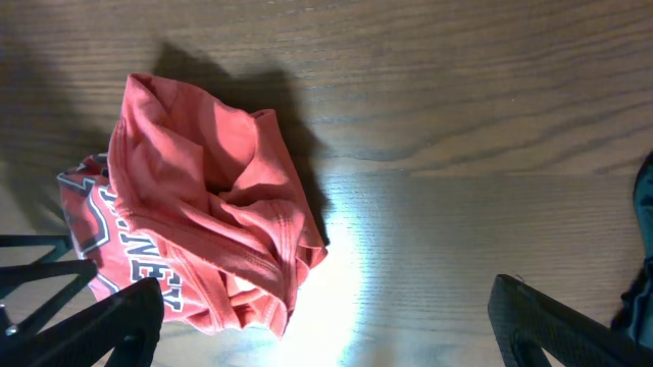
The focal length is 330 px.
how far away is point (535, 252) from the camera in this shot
29.0cm.
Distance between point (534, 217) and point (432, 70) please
15.3cm.
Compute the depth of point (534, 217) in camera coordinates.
28.0cm.
